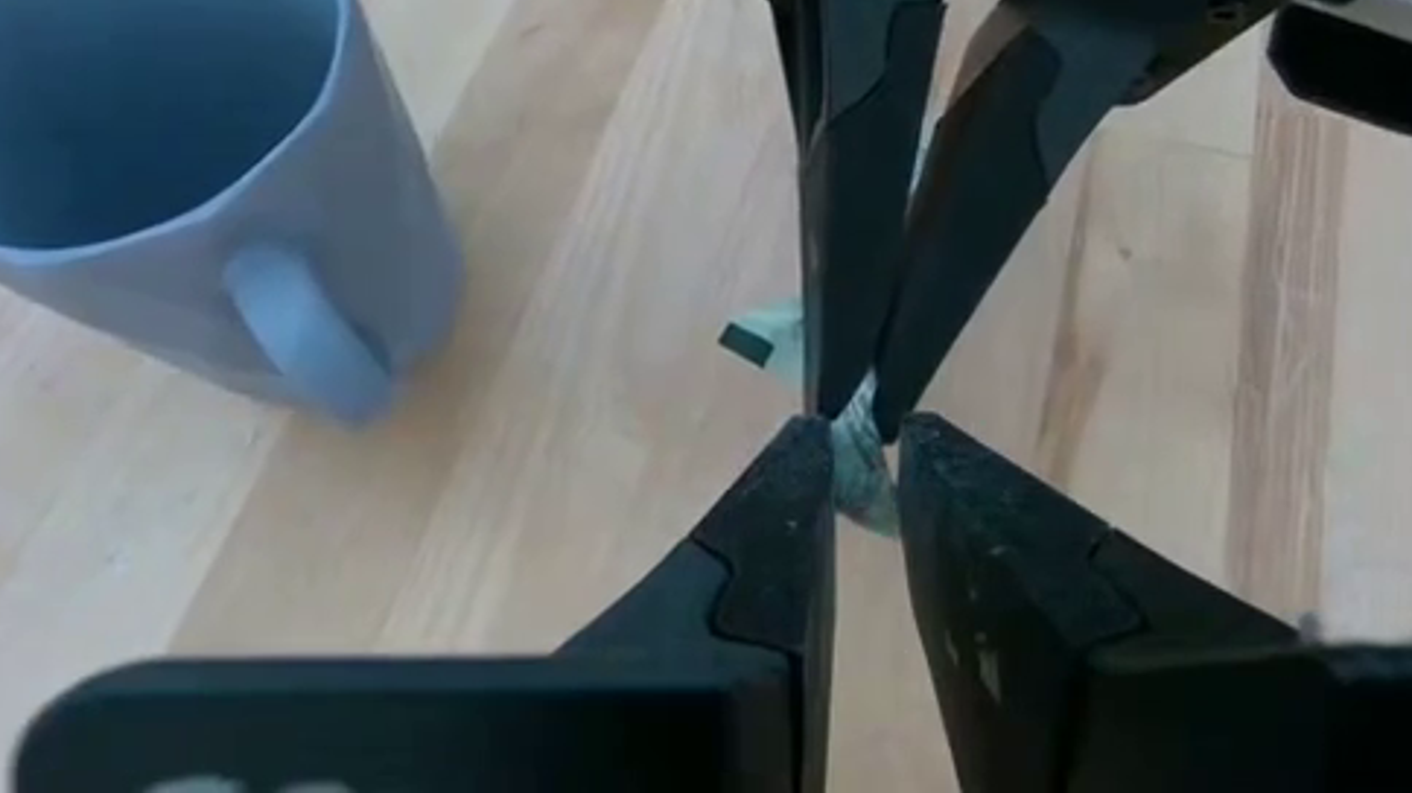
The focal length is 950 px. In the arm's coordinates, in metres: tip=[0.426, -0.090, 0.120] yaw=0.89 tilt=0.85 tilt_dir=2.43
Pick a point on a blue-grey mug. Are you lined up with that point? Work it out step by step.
Blue-grey mug: at (144, 150)
Where the gripper would land if lowered vertically: (800, 619)
Gap right in the picture ~ -0.152 m
Gap up in the picture ~ 0.092 m
Picture right, in the arm's axes = (cos(yaw), sin(yaw)) = (cos(0.89), sin(0.89)) = (0.629, 0.777)
Picture up, in the arm's axes = (-sin(yaw), cos(yaw)) = (-0.777, 0.629)
Move = gap right * picture right + gap up * picture up = -0.152 * (0.629, 0.777) + 0.092 * (-0.777, 0.629) = (-0.167, -0.060) m
New position = tip + move = (0.426, -0.090) + (-0.167, -0.060) = (0.259, -0.150) m
Distance to move = sqrt((-0.167)**2 + (-0.060)**2) = 0.177 m
Lined up (within 0.02 m)? 0.177 >= 0.02, so no
